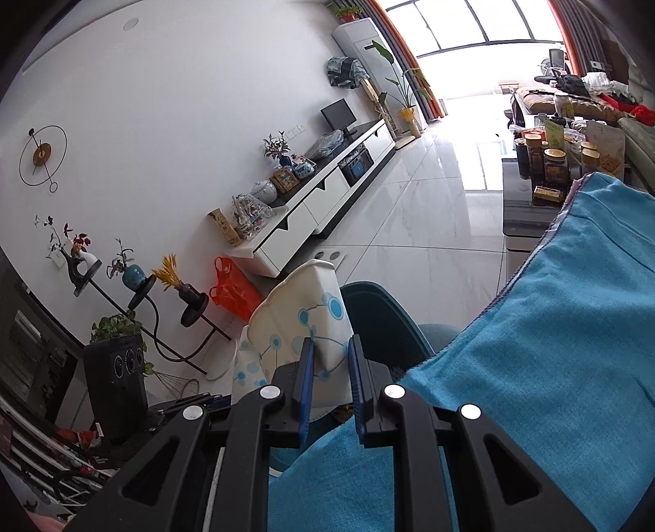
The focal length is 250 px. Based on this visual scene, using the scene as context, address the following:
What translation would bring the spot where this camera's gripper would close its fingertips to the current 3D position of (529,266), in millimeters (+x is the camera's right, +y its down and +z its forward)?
(147, -48, 12)

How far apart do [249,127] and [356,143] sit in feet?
3.028

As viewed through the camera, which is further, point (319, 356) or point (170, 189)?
point (170, 189)

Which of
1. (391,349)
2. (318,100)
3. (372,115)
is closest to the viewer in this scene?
(391,349)

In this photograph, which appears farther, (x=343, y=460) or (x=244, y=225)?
(x=244, y=225)

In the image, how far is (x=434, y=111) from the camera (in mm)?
2563

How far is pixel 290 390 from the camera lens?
0.086 metres

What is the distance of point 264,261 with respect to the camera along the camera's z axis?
59.55 inches

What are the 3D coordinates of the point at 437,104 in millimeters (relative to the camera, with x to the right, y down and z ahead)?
(1430, -2358, 2490)

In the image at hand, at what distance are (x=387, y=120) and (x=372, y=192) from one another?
128.2 cm

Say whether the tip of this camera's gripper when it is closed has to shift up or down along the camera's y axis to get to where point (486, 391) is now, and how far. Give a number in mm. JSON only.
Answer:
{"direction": "down", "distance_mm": 23}

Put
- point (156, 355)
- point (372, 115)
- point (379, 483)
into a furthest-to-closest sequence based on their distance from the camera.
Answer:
point (372, 115) > point (156, 355) > point (379, 483)

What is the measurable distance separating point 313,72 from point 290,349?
2.884 m

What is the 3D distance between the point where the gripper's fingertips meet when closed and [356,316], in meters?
0.193

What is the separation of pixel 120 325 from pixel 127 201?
2.561ft

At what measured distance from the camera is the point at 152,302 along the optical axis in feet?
3.719

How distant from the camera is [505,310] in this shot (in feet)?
0.441

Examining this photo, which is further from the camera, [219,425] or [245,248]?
[245,248]

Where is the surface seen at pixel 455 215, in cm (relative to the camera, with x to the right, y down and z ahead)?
(74.6, -40.0, 131.7)

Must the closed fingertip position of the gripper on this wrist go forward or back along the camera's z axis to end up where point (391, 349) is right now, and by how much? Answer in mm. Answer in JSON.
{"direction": "forward", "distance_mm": 175}

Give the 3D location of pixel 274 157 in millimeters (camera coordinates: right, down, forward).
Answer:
(-437, -990, 1786)

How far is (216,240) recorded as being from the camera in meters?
1.595

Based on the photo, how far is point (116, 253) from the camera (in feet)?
3.363

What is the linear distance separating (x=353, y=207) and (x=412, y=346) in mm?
1851

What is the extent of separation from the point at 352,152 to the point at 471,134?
1.350m

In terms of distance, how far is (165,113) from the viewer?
3.809ft

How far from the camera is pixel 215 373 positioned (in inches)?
55.69
